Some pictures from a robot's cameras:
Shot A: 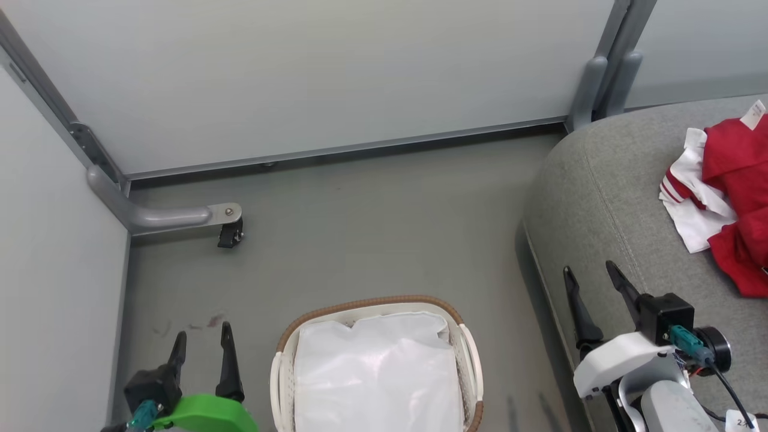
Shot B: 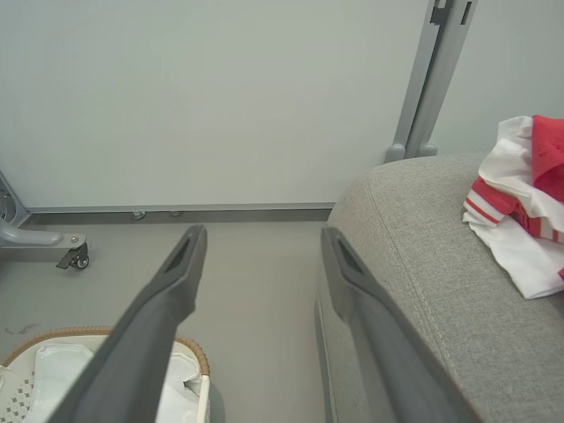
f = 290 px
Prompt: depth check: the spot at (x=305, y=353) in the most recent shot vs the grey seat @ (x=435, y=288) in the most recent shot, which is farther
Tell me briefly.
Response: The spot at (x=305, y=353) in the most recent shot is further away.

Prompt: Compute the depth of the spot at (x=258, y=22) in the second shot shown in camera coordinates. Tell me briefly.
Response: About 0.493 meters.

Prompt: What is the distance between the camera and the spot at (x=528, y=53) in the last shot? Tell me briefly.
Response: 0.551 meters or so.

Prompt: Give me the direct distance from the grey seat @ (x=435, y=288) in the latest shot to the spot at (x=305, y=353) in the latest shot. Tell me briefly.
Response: It's about 0.354 meters.

